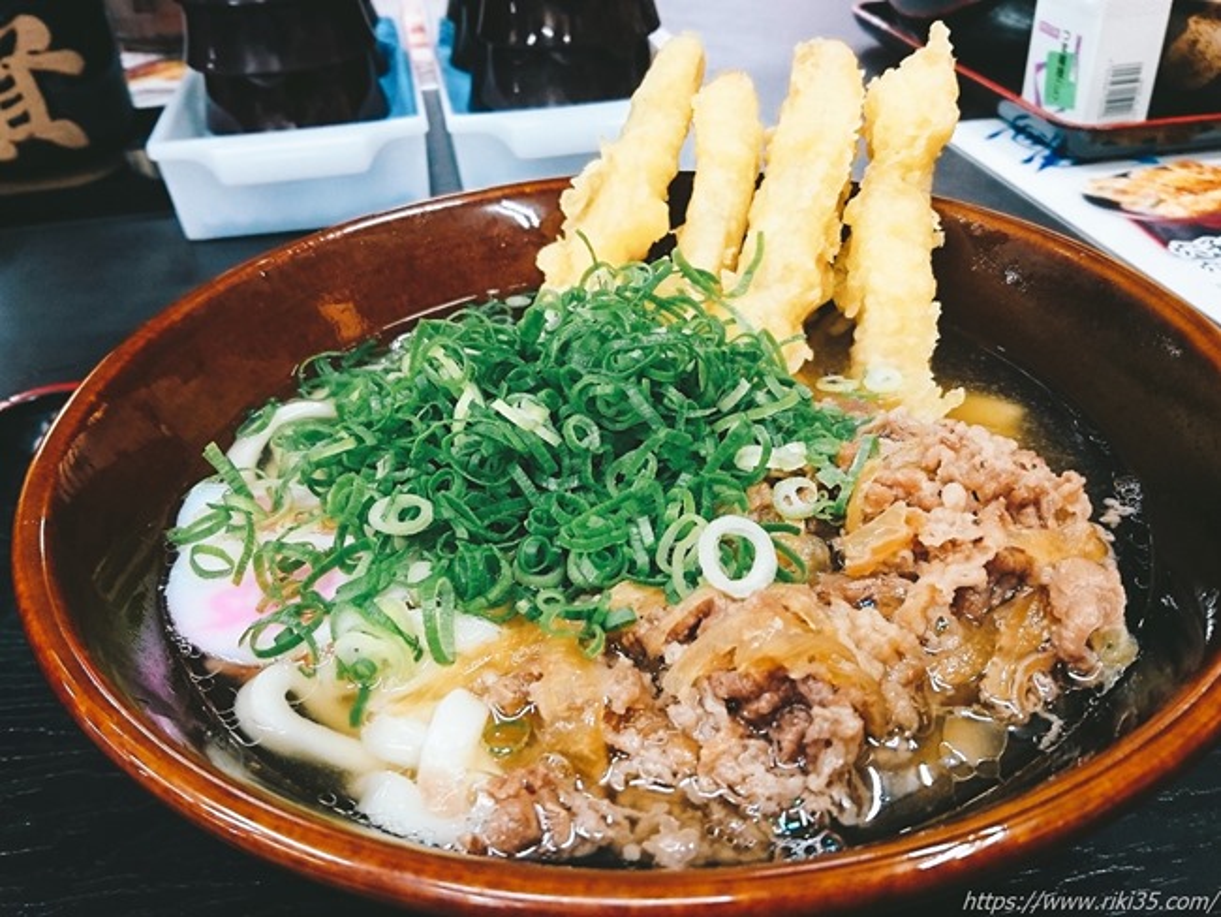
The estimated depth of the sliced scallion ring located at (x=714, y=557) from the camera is 261 millimeters.
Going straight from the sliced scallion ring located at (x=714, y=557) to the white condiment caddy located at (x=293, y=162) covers 233 millimeters.
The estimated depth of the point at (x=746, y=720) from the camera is 243 millimeters.
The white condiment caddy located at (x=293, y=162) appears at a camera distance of 432 millimeters.
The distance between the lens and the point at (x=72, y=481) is 270 millimeters.
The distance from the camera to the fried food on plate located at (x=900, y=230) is 332 millimeters.
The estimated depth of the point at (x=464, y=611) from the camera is 264 millimeters.
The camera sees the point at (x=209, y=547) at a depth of 282 millimeters.
